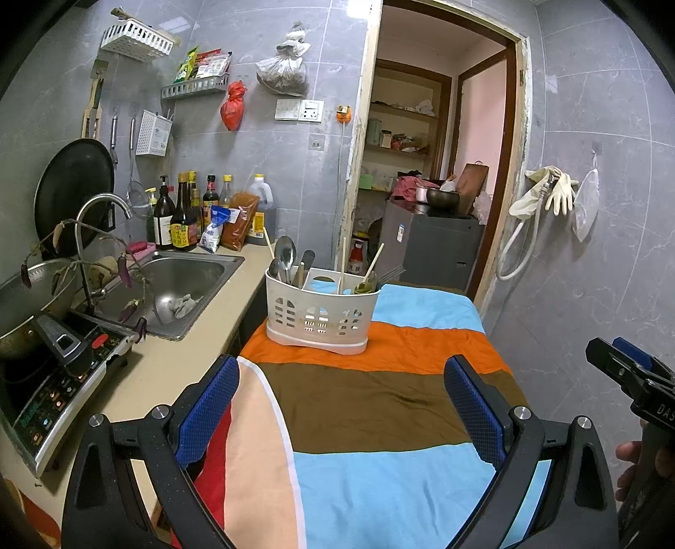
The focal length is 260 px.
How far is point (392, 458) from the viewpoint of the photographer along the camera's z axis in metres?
0.267

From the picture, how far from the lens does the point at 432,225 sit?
1342 mm

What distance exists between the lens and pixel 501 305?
112.7 centimetres

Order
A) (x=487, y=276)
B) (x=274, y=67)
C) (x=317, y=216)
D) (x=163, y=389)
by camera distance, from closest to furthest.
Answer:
(x=163, y=389)
(x=274, y=67)
(x=317, y=216)
(x=487, y=276)

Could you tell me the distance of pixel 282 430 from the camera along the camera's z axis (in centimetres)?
29.3

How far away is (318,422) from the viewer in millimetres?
312

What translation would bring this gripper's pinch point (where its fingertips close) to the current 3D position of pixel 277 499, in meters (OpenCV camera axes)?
(-0.066, 0.197, 0.073)

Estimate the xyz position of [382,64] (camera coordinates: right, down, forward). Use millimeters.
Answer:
(372, -1871, 1588)

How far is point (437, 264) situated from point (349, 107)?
1.012 m

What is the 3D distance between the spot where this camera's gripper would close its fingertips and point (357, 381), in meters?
0.285

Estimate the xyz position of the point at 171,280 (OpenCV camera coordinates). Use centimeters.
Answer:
(-56.3, -1.6, 74.0)

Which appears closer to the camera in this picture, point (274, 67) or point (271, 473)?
point (271, 473)

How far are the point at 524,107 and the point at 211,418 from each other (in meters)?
1.379

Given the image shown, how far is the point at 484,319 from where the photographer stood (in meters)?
1.175

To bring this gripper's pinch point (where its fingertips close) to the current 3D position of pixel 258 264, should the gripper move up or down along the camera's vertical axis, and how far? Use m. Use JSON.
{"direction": "up", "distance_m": 0.096}

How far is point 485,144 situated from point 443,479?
71.25 inches

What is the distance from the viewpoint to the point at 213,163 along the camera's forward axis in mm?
848

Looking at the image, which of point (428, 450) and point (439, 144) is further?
point (439, 144)

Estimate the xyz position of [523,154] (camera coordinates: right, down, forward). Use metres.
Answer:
(0.819, -0.580, 0.825)

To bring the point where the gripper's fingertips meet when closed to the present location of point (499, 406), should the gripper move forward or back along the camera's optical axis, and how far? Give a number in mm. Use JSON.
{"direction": "back", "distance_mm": 63}

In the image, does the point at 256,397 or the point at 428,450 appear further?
the point at 256,397

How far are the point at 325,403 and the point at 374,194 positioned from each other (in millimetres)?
2021

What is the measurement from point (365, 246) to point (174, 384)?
189.0 cm

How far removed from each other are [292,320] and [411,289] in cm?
36.7

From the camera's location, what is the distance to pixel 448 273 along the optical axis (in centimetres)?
149.1

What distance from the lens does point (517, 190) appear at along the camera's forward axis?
0.899 metres

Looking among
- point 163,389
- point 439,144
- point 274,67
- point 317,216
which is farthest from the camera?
point 439,144
